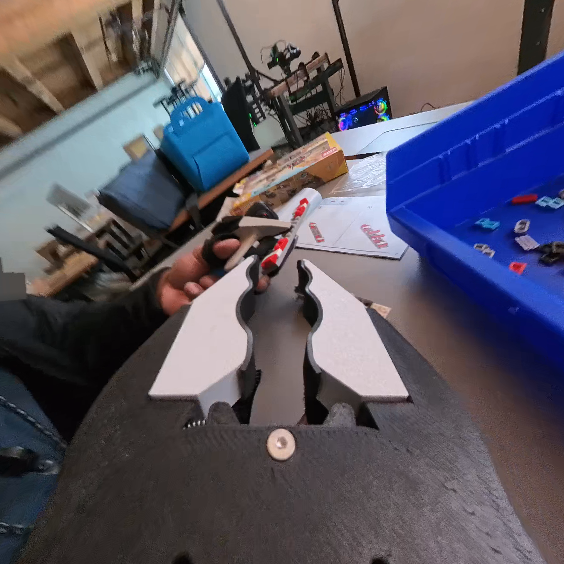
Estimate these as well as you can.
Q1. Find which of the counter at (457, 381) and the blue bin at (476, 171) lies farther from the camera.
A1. The blue bin

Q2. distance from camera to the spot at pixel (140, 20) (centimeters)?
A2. 447.1 centimeters

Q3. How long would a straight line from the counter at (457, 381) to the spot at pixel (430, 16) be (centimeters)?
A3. 301.7 centimeters

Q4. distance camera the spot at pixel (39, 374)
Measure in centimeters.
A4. 31.0 centimeters

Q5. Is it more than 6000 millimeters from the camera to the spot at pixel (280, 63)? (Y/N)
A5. N

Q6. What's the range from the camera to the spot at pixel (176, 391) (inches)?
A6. 2.5 inches

